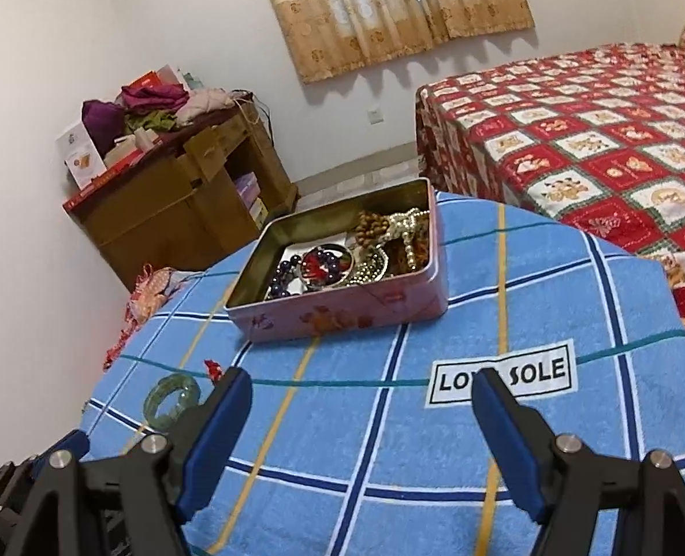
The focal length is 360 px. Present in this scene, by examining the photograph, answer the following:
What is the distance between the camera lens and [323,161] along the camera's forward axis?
226.2 cm

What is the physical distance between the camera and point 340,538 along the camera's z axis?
16.2 cm

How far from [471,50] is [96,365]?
8.347 feet

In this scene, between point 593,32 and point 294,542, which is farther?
point 593,32

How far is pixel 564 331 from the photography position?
0.196 meters

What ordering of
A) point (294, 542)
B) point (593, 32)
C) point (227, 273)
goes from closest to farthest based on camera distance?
point (294, 542) → point (227, 273) → point (593, 32)

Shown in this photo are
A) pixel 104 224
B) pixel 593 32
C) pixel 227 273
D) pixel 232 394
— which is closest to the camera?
pixel 232 394

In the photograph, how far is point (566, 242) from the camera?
250 millimetres

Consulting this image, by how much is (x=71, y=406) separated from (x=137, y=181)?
851mm

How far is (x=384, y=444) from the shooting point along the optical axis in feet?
0.668

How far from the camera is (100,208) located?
1.148m

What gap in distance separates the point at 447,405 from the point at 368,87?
2144mm

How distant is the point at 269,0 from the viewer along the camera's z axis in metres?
1.595

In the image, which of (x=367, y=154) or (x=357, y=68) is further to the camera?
(x=367, y=154)

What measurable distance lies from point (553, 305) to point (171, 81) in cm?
208.7

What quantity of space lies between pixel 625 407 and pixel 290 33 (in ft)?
7.253

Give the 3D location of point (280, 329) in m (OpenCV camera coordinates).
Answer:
(-0.056, 0.047, 0.315)

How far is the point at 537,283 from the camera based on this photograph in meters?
0.235

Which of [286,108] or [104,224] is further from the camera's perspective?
[286,108]

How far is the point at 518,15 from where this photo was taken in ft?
4.928

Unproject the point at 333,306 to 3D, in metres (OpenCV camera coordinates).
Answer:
(-0.007, 0.023, 0.282)

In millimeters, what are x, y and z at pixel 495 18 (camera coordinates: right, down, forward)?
(892, -1554, 1539)

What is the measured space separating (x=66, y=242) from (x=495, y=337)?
1.507 meters
